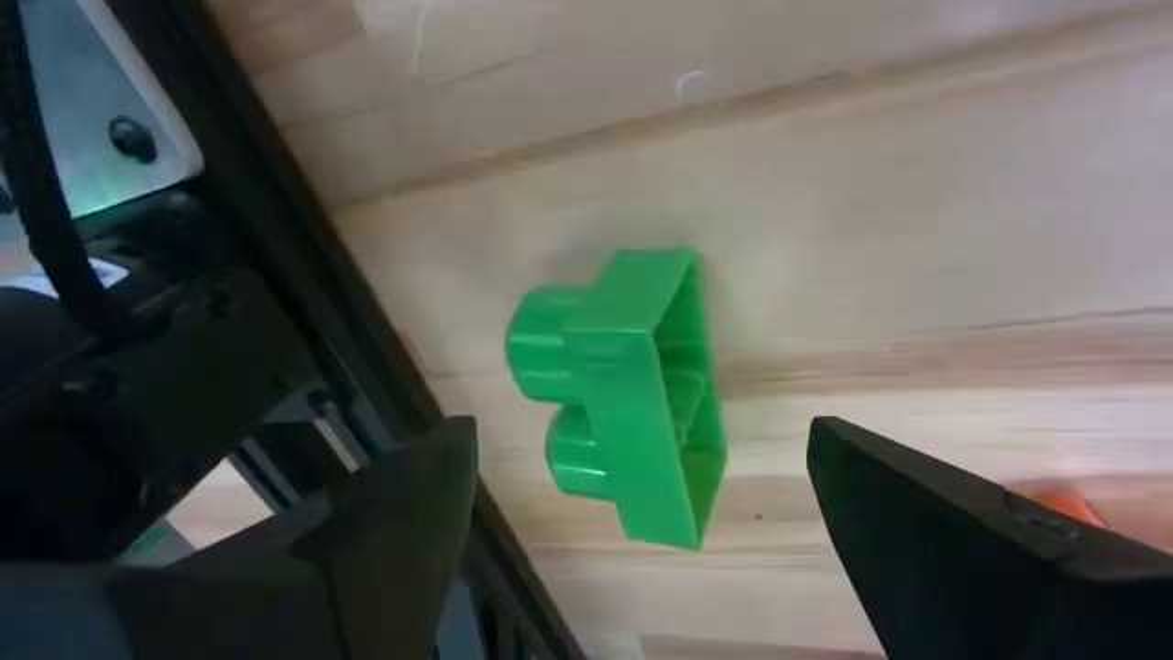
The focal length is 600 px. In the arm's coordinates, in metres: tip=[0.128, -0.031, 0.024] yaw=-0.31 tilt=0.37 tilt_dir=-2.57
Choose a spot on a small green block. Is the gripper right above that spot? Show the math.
Small green block: pixel (609, 351)
Spot straight below the gripper: (653, 409)
Error right in the picture ≈ -0.009 m
Error up in the picture ≈ 0.012 m
Picture right, in the arm's axes = (cos(yaw), sin(yaw)) = (cos(-0.31), sin(-0.31)) = (0.952, -0.305)
Picture up, in the arm's axes = (-sin(yaw), cos(yaw)) = (0.305, 0.952)
Move = error right * picture right + error up * picture up = -0.009 * (0.952, -0.305) + 0.012 * (0.305, 0.952) = (-0.005, 0.014) m
New position = tip + move = (0.128, -0.031) + (-0.005, 0.014) = (0.123, -0.017) m
Length of the move = sqrt((-0.005)^2 + 0.014^2) = 0.015 m
Lined up (within 0.02 m)? 0.015 < 0.02, so yes
